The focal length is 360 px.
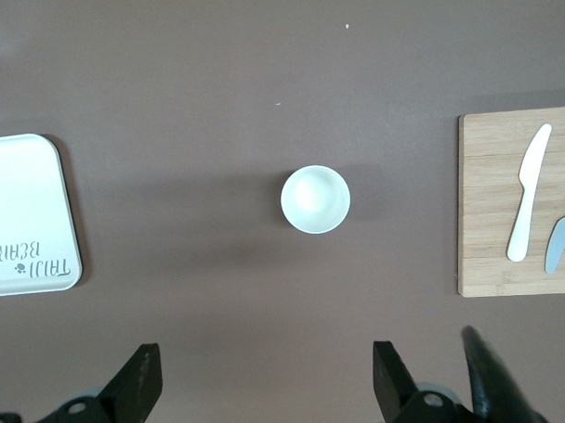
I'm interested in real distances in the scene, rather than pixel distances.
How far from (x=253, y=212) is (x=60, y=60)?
322mm

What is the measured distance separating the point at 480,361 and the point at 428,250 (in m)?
0.392

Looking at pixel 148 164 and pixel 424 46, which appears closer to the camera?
pixel 424 46

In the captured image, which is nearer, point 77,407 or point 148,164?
point 77,407

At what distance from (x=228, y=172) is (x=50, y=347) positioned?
38.2 centimetres

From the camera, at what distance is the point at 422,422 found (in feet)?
0.304

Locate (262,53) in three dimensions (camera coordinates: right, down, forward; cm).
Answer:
(-2.5, -20.0, 45.6)

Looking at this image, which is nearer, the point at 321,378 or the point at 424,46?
the point at 424,46

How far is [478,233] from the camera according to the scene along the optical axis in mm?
454

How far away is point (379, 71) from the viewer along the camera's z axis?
44.9 cm

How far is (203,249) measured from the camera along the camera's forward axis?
500mm

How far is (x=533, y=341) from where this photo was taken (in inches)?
18.95

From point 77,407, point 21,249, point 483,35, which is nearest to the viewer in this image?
point 77,407

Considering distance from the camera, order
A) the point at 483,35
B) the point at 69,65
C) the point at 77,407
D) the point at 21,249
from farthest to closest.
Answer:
the point at 21,249, the point at 69,65, the point at 483,35, the point at 77,407

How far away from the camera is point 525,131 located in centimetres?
43.1

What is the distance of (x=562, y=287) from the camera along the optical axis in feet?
1.493

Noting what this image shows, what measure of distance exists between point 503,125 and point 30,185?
2.059 feet

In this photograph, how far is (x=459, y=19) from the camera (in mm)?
432

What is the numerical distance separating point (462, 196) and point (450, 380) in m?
0.266

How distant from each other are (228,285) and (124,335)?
6.97 inches

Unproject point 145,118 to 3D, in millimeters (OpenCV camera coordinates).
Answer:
(-181, -123, 479)

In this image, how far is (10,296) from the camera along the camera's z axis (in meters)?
0.532

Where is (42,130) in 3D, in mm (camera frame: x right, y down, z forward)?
(-326, -110, 492)
